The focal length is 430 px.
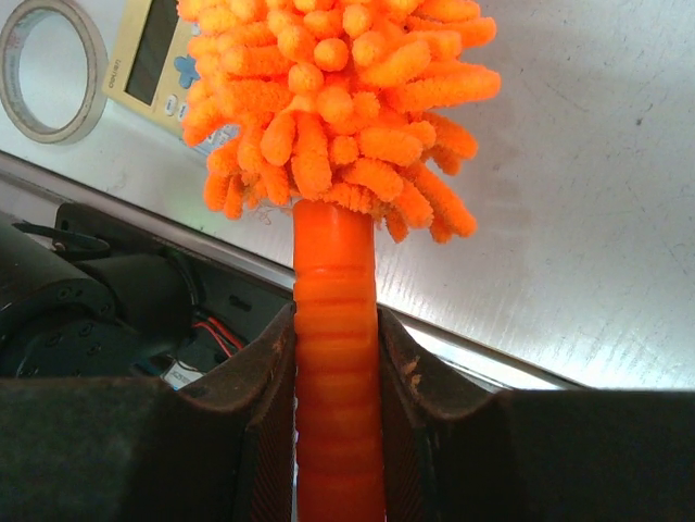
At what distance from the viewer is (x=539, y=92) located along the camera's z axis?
20.2 cm

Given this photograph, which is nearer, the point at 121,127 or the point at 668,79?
the point at 668,79

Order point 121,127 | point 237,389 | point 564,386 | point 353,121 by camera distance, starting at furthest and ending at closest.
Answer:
point 121,127, point 564,386, point 353,121, point 237,389

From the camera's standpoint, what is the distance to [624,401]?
0.114 ft

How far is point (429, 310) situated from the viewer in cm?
23.3

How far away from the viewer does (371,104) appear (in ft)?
0.352

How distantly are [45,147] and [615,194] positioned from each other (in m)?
0.362

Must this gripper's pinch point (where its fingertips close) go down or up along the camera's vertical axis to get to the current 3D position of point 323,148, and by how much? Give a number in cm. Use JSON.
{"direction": "up", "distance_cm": 4.6}

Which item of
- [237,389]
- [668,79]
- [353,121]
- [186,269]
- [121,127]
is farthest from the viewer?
[121,127]

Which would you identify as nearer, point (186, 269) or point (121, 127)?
point (186, 269)

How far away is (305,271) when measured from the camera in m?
0.122

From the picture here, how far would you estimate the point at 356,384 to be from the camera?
0.115 m

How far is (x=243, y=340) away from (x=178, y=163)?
0.119 m

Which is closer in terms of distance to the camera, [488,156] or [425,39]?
[425,39]

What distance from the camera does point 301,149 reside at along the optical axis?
0.349ft

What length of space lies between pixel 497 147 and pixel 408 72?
122mm

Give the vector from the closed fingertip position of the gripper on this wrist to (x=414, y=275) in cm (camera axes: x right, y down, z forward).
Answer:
(3.8, -1.2, 8.3)

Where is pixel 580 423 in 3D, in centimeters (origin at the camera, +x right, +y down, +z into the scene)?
(1.8, 1.2, 3.4)

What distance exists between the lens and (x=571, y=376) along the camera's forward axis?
8.45 inches

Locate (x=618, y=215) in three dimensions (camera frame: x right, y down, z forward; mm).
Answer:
(126, -23, 198)

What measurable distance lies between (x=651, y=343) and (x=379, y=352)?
160 mm

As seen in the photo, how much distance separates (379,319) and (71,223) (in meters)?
0.265

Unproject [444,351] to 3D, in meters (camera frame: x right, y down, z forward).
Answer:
(0.053, 0.047, 0.234)

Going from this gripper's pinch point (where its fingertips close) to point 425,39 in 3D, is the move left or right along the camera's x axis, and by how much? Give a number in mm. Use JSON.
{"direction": "right", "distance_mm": 22}

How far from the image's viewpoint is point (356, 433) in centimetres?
11.3

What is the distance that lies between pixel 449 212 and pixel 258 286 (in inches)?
6.12

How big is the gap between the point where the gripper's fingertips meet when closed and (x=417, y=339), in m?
0.100
